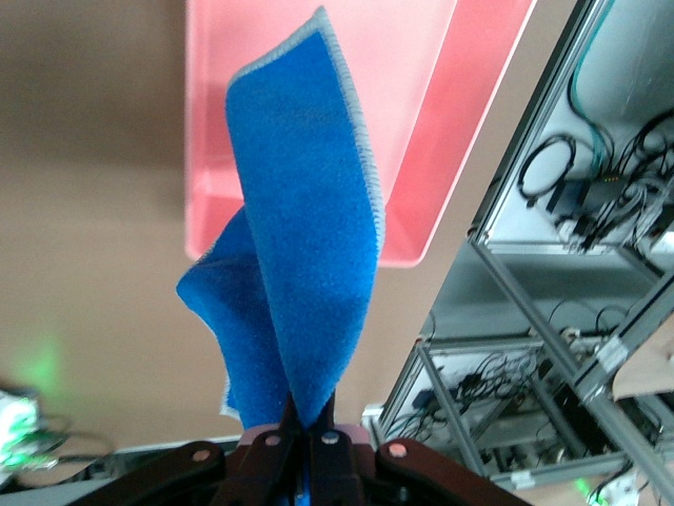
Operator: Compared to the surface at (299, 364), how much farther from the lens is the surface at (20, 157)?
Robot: 0.241m
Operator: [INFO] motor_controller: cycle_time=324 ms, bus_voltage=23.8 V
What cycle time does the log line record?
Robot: The log line records a cycle time of 324 ms.
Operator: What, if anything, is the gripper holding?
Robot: The gripper is holding a blue cloth.
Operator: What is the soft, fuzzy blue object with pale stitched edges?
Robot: Cloth
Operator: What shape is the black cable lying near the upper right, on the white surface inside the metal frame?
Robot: A round loop
